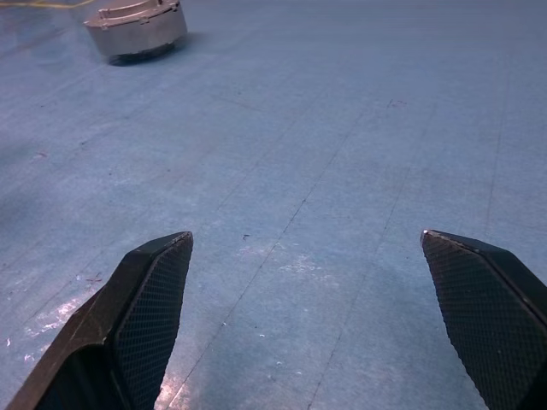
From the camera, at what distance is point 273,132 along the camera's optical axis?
20.8 cm

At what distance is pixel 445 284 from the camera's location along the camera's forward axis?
0.293 feet

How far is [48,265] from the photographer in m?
0.151

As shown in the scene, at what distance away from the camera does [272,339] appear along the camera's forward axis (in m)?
0.114

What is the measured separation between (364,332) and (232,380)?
1.78 inches

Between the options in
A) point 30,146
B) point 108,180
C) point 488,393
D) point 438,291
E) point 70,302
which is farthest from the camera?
point 30,146

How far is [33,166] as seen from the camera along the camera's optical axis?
21.5cm

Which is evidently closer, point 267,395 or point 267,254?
point 267,395

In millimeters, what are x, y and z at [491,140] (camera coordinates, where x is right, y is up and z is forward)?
(117, 34, 177)

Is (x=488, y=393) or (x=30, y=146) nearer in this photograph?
(x=488, y=393)

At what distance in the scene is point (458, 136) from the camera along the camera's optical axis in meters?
0.183

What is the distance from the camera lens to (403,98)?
21.9cm

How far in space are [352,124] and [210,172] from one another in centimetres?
9.0

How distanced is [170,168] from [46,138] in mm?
117

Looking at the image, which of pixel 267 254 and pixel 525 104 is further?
pixel 525 104

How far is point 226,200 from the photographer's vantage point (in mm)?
168

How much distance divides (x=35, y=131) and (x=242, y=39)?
0.205 meters

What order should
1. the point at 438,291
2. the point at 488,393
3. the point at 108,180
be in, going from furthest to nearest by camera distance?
the point at 108,180 > the point at 438,291 > the point at 488,393

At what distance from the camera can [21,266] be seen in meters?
0.152

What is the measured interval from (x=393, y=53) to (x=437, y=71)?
46 mm

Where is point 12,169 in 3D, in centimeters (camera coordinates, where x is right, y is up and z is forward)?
(-16.6, 2.3, 21.5)

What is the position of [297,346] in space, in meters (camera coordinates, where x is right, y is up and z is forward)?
(0.009, -0.047, 0.110)

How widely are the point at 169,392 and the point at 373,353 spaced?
2.56 inches
